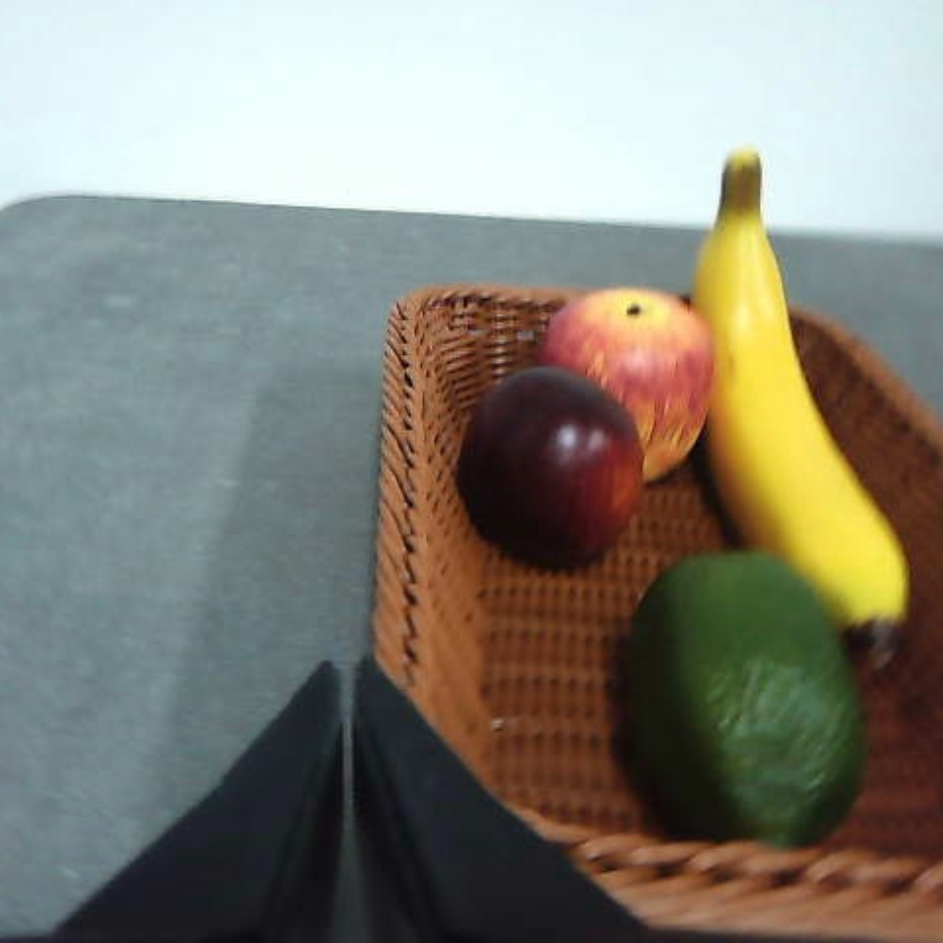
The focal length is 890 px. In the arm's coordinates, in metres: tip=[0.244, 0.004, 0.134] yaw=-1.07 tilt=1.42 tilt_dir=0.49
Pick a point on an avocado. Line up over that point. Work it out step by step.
Avocado: pixel (743, 696)
Where the gripper would land: below the picture
Error right in the picture ≈ 0.095 m
Error up in the picture ≈ 0.065 m
Picture right, in the arm's axes = (cos(yaw), sin(yaw)) = (cos(-1.07), sin(-1.07)) = (0.480, -0.877)
Picture up, in the arm's axes = (-sin(yaw), cos(yaw)) = (0.877, 0.480)
Move = error right × picture right + error up × picture up = 0.095 × (0.480, -0.877) + 0.065 × (0.877, 0.480) = (0.103, -0.052) m
Target = tip + move = (0.244, 0.004) + (0.103, -0.052) = (0.347, -0.048) m
Distance to move = √(0.103² + (-0.052)²) = 0.115 m
Lined up already (within 0.02 m)? 0.115 ≥ 0.02, so no
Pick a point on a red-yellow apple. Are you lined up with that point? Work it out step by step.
Red-yellow apple: pixel (635, 366)
Where the gripper would land: below the picture
Error right in the picture ≈ 0.106 m
Error up in the picture ≈ 0.212 m
Picture right, in the arm's axes = (cos(yaw), sin(yaw)) = (cos(-1.07), sin(-1.07)) = (0.480, -0.877)
Picture up, in the arm's axes = (-sin(yaw), cos(yaw)) = (0.877, 0.480)
Move = error right × picture right + error up × picture up = 0.106 × (0.480, -0.877) + 0.212 × (0.877, 0.480) = (0.237, 0.009) m
Target = tip + move = (0.244, 0.004) + (0.237, 0.009) = (0.481, 0.013) m
Distance to move = √(0.237² + 0.009²) = 0.237 m
Lined up (within 0.02 m)? 0.237 ≥ 0.02, so no
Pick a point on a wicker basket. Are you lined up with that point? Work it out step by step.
Wicker basket: pixel (437, 592)
Where the gripper would land: below the picture
Error right in the picture ≈ 0.026 m
Error up in the picture ≈ 0.103 m
Picture right, in the arm's axes = (cos(yaw), sin(yaw)) = (cos(-1.07), sin(-1.07)) = (0.480, -0.877)
Picture up, in the arm's axes = (-sin(yaw), cos(yaw)) = (0.877, 0.480)
Move = error right × picture right + error up × picture up = 0.026 × (0.480, -0.877) + 0.103 × (0.877, 0.480) = (0.103, 0.027) m
Target = tip + move = (0.244, 0.004) + (0.103, 0.027) = (0.347, 0.031) m
Distance to move = √(0.103² + 0.027²) = 0.106 m
Lined up (within 0.02 m)? 0.106 ≥ 0.02, so no
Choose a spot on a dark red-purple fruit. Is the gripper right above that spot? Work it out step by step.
Dark red-purple fruit: pixel (549, 468)
Where the gripper would land: below the picture
Error right in the picture ≈ 0.068 m
Error up in the picture ≈ 0.164 m
Picture right, in the arm's axes = (cos(yaw), sin(yaw)) = (cos(-1.07), sin(-1.07)) = (0.480, -0.877)
Picture up, in the arm's axes = (-sin(yaw), cos(yaw)) = (0.877, 0.480)
Move = error right × picture right + error up × picture up = 0.068 × (0.480, -0.877) + 0.164 × (0.877, 0.480) = (0.176, 0.019) m
Target = tip + move = (0.244, 0.004) + (0.176, 0.019) = (0.420, 0.023) m
Distance to move = √(0.176² + 0.019²) = 0.177 m
Lined up (within 0.02 m)? 0.177 ≥ 0.02, so no
